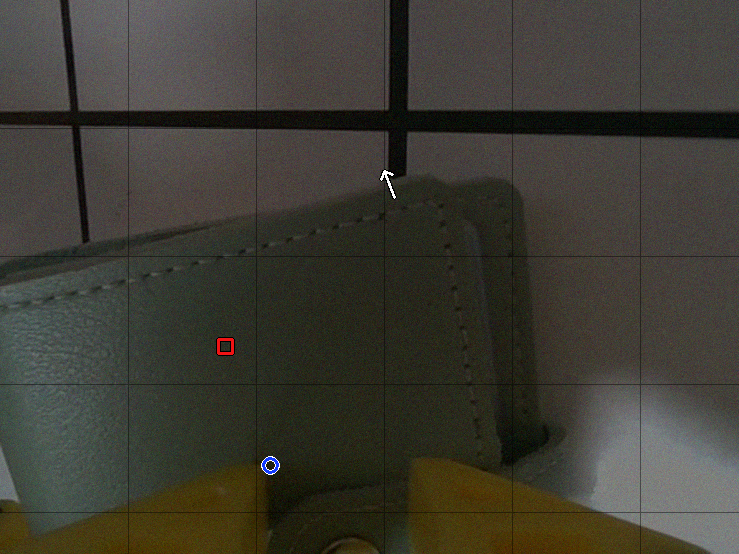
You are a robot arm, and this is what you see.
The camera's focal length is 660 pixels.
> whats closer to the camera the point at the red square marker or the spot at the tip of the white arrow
point at the red square marker
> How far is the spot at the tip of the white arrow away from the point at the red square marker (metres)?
0.053
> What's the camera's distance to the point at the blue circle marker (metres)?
0.091
